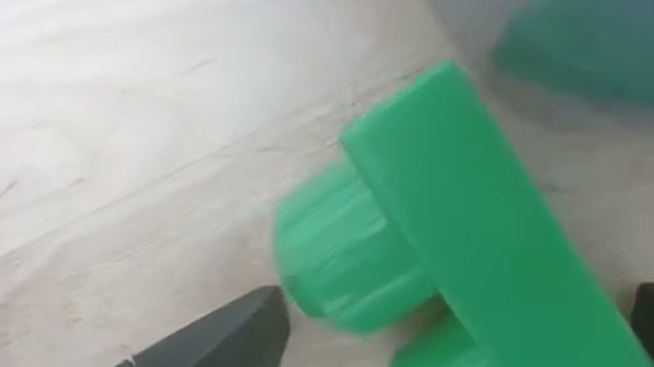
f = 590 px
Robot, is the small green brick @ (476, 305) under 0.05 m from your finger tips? yes
